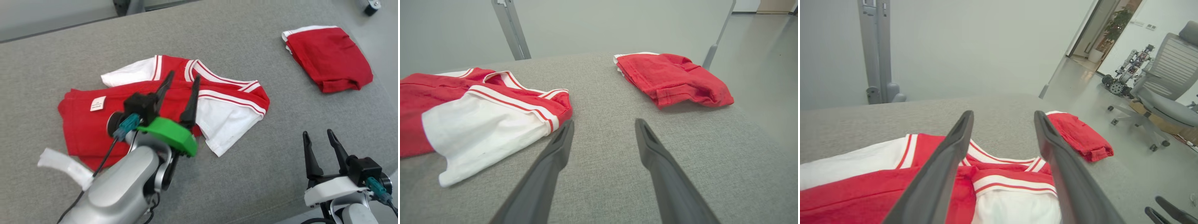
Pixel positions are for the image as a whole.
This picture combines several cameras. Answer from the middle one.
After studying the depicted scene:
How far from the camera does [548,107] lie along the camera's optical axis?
0.20 metres

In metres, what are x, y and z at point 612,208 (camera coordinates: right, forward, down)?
(0.013, 0.147, 0.094)

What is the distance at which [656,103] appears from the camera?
0.803 ft

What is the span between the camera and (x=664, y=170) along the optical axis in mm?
70

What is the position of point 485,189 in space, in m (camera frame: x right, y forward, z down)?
(-0.119, 0.156, 0.082)

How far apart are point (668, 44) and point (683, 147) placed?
0.70 meters

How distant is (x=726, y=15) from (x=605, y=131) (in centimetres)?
91.0

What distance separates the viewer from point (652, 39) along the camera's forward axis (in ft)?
2.32

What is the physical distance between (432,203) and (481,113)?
0.340 feet

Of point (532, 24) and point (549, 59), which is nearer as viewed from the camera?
point (549, 59)

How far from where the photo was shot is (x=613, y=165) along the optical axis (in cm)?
17.5

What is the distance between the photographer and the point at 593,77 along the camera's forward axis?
307mm

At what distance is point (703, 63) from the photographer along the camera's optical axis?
0.85 meters

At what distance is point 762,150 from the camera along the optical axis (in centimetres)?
19.0

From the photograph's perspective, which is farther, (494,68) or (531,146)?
(494,68)

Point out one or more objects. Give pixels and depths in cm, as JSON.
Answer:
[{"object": "folded red garment", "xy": [670, 78], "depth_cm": 23.2}]

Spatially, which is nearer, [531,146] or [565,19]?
[531,146]
